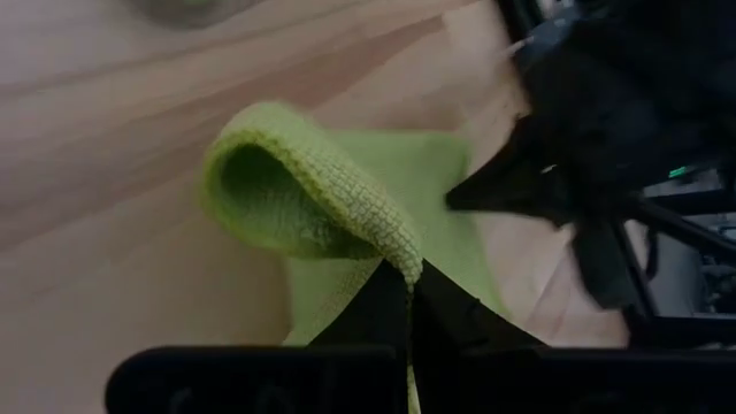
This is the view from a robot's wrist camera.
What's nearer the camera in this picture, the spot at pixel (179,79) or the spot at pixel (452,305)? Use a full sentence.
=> Between the spot at pixel (452,305) and the spot at pixel (179,79), the nearer to the camera turns out to be the spot at pixel (452,305).
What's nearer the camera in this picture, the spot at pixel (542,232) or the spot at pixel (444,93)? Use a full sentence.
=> Between the spot at pixel (444,93) and the spot at pixel (542,232), the nearer to the camera turns out to be the spot at pixel (444,93).
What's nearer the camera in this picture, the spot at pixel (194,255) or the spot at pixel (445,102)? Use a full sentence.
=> Between the spot at pixel (445,102) and the spot at pixel (194,255), the nearer to the camera turns out to be the spot at pixel (194,255).
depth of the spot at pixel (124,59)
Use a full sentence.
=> The range from the camera to the spot at pixel (124,59) is 15.8 cm.
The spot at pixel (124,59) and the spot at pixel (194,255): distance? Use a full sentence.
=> Taking depth into account, the spot at pixel (124,59) and the spot at pixel (194,255) are 9.0 cm apart.
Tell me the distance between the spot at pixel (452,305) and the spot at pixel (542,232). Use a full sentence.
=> distance from the spot at pixel (452,305) to the spot at pixel (542,232) is roughly 35.4 cm
